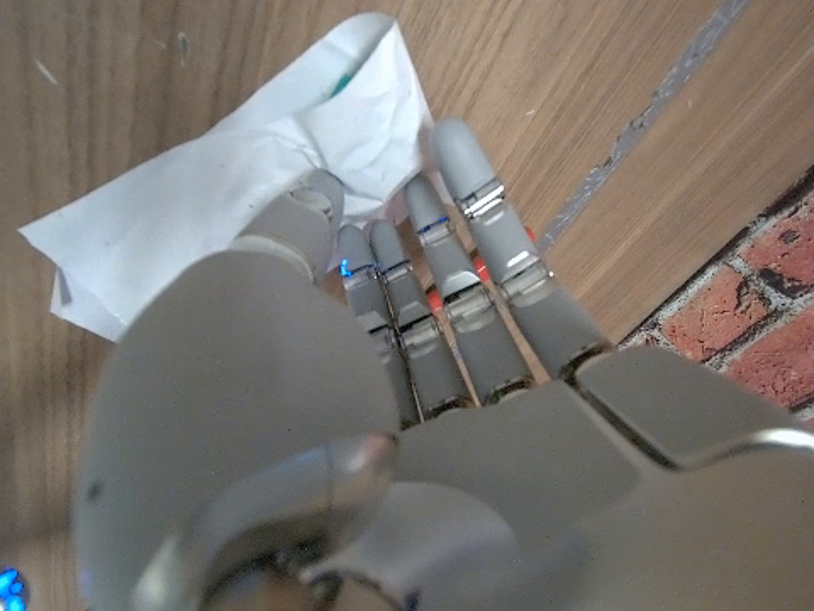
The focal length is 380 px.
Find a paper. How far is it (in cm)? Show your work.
Location: (189, 229)
Opposite edges: (53, 313), (417, 80)
Apparent size = sqrt((417 - 53)^2 + (313 - 80)^2) = 432 px
Actual size: about 15.0 cm
Depth = focal length * actual size / apparent size = 380 * 15.0 / 432 = 13.2 cm
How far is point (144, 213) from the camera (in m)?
0.128
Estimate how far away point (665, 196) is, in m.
0.254
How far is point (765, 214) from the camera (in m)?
0.335
